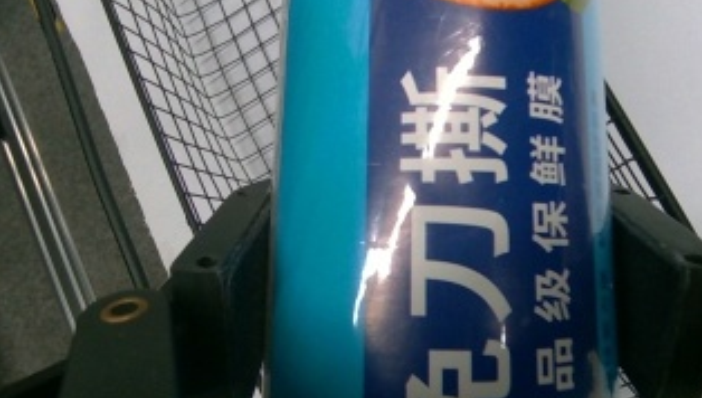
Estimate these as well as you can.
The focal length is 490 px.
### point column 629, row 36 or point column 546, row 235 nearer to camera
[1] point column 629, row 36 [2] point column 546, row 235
2

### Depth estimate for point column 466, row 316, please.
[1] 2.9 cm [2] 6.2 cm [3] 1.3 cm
2

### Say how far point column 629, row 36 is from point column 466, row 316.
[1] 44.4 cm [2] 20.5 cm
2

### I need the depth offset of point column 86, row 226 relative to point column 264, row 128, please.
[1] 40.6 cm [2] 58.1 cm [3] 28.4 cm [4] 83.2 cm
4

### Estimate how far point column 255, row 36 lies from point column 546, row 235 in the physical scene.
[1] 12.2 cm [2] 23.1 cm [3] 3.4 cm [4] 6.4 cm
2

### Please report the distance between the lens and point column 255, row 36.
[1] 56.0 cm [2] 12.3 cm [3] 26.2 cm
3

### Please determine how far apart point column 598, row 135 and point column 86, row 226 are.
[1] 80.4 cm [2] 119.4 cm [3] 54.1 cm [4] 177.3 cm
2

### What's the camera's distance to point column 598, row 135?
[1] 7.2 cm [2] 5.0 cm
1

